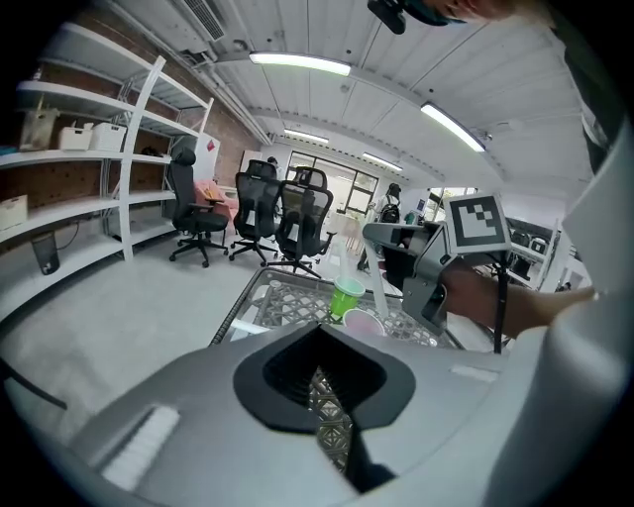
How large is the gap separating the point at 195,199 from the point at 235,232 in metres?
1.034

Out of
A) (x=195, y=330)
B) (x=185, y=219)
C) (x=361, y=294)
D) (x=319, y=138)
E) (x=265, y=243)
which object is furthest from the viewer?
(x=319, y=138)

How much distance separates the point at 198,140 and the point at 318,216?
1988 millimetres

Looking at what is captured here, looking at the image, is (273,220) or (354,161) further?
(354,161)

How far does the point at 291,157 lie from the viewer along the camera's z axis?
4477 millimetres

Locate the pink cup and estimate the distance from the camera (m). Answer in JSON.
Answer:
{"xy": [363, 322], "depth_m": 0.255}

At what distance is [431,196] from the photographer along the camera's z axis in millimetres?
4690

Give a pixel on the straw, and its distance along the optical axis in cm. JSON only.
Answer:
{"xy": [377, 280], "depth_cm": 22.8}

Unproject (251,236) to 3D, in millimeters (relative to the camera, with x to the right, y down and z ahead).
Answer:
(-721, -160, 1586)

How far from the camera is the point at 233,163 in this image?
3.365 meters

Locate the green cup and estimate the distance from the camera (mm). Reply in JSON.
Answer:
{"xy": [347, 295], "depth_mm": 318}

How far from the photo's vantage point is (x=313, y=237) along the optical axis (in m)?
1.415

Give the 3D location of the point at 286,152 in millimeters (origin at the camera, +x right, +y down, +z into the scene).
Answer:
(-962, -3218, 4382)

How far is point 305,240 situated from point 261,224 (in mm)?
570

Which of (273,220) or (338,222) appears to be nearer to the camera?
(273,220)

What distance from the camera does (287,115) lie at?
9.436 feet

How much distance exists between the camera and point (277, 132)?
401.9cm

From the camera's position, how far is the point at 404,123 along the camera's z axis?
6.771 feet

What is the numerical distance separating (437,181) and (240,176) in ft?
16.776

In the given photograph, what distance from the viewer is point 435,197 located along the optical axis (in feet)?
15.358
